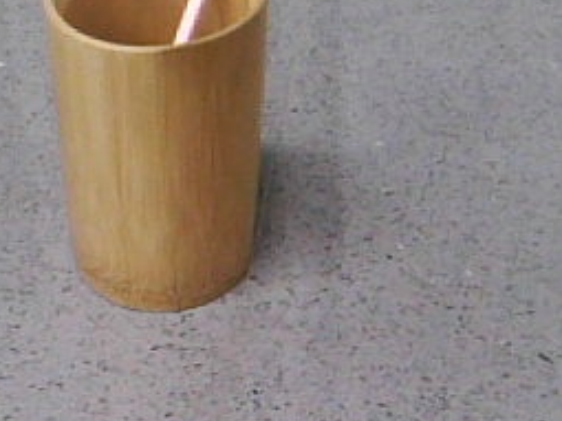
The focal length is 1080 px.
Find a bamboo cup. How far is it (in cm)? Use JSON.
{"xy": [159, 117], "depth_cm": 37.4}
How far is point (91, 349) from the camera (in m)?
0.43
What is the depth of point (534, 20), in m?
0.61
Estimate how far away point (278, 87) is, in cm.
56.6
